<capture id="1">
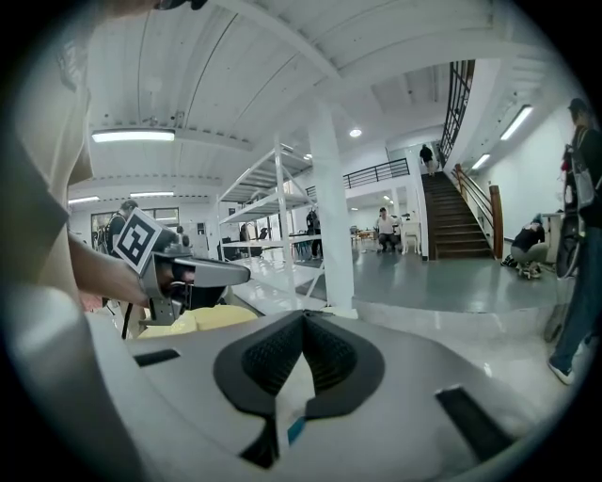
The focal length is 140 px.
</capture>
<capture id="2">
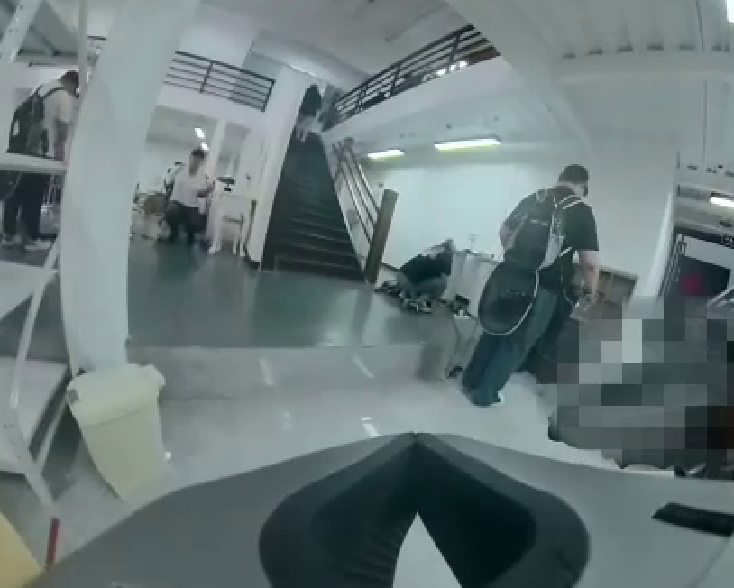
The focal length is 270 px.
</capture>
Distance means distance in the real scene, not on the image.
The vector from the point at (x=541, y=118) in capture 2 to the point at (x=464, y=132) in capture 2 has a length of 1.4 metres.
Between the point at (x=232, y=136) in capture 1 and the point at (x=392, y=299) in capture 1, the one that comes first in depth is the point at (x=392, y=299) in capture 1.
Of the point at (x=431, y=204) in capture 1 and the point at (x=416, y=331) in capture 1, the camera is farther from the point at (x=431, y=204) in capture 1.
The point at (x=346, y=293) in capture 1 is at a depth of 1.5 metres.
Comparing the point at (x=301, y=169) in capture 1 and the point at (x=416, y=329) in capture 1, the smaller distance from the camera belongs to the point at (x=416, y=329) in capture 1.
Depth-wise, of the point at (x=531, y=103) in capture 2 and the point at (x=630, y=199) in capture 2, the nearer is the point at (x=630, y=199) in capture 2.
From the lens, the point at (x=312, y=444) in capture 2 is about 1.3 metres away.
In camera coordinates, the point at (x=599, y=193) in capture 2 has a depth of 2.3 metres.
